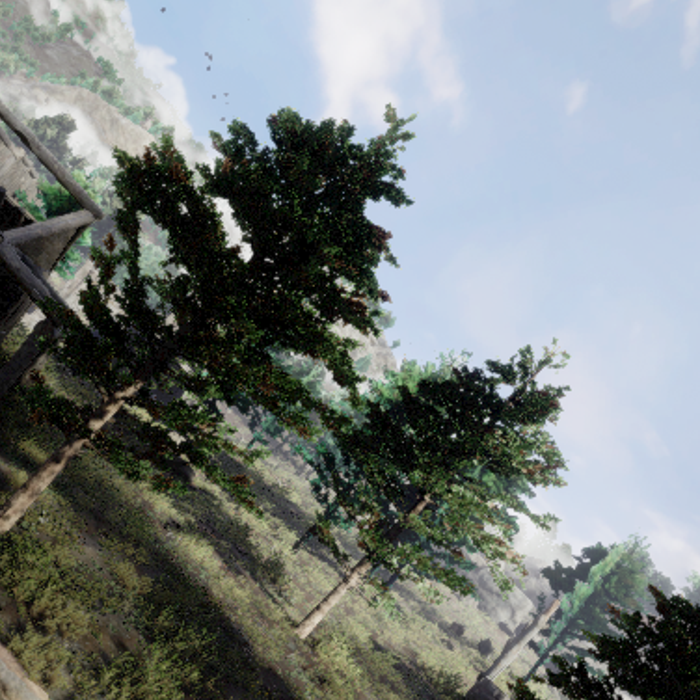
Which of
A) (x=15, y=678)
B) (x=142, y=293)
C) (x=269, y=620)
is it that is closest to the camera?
(x=15, y=678)

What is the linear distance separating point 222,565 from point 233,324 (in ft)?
38.1

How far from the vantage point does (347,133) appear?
11.1 meters

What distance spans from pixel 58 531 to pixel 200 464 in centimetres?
344

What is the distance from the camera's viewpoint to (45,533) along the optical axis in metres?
11.4

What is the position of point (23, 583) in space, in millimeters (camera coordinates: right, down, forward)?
(-5171, 3691, 8811)

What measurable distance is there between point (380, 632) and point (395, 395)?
999 cm

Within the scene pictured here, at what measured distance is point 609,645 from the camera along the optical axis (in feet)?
32.1

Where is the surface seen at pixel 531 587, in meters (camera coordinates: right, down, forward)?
(22.55, 30.40, 79.68)

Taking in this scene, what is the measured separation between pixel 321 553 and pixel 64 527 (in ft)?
68.1

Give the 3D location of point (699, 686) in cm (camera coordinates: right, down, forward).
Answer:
(475, 466, 893)

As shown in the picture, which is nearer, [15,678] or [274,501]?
[15,678]

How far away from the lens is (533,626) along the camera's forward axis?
29.1 metres

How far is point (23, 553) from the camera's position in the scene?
981cm

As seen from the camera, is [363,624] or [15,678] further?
[363,624]

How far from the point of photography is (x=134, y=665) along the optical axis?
9.82 m

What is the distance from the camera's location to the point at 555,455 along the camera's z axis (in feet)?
58.7

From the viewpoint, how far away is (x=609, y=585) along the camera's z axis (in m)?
33.4

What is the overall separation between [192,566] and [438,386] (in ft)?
30.0

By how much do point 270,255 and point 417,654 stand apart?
66.0 feet

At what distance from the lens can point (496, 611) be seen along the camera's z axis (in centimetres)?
5308

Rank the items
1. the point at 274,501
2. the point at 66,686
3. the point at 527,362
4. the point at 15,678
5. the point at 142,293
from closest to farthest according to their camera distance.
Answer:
1. the point at 15,678
2. the point at 66,686
3. the point at 142,293
4. the point at 527,362
5. the point at 274,501

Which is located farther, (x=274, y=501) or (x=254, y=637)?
(x=274, y=501)
